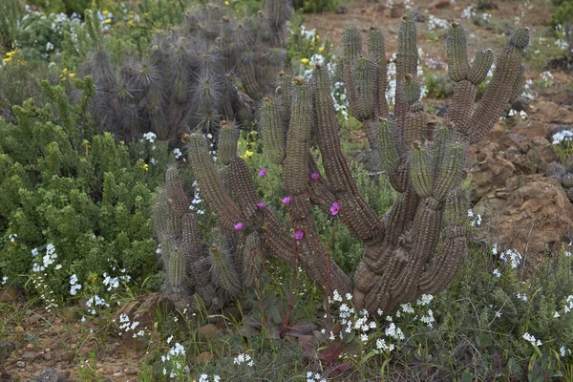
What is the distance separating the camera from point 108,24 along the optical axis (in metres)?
9.51

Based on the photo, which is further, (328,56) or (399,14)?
(399,14)

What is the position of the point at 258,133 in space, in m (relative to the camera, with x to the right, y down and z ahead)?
(-0.25, -0.52, 6.48)

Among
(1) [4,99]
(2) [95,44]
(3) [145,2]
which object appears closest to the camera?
(1) [4,99]

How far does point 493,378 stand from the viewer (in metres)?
3.85

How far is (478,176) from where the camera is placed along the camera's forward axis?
5.82m

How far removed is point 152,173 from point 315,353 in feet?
8.34

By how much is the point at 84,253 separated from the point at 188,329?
38.9 inches

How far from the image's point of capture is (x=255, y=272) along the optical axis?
4160 mm

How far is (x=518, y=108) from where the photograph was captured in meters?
7.23

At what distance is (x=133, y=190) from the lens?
517cm

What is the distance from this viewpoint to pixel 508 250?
176 inches

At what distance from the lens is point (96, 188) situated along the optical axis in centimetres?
546

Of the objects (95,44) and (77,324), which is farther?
(95,44)

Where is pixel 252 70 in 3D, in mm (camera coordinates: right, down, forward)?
(-324, -1156, 6875)

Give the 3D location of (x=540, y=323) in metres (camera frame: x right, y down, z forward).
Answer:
(1.38, 0.72, 3.92)

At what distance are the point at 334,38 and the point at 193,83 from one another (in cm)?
413

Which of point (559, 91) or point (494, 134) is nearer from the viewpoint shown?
point (494, 134)

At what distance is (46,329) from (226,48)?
325 cm

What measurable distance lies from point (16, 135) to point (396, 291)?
315cm

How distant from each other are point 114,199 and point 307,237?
182 centimetres

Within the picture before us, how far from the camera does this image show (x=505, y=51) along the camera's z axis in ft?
13.6

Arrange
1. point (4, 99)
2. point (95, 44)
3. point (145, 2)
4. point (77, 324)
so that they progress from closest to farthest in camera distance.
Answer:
point (77, 324)
point (4, 99)
point (95, 44)
point (145, 2)
